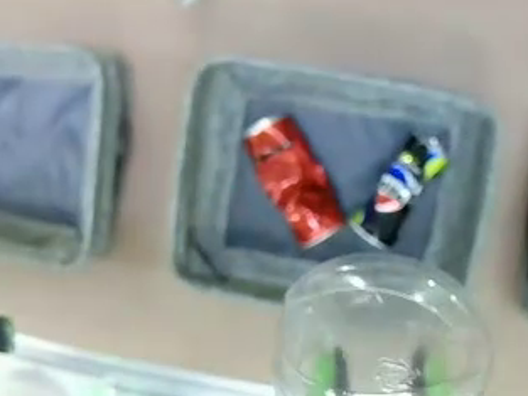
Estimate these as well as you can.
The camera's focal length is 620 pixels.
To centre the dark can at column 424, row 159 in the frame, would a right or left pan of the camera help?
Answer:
right
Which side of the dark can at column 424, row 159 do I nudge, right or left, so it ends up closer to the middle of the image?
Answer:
right
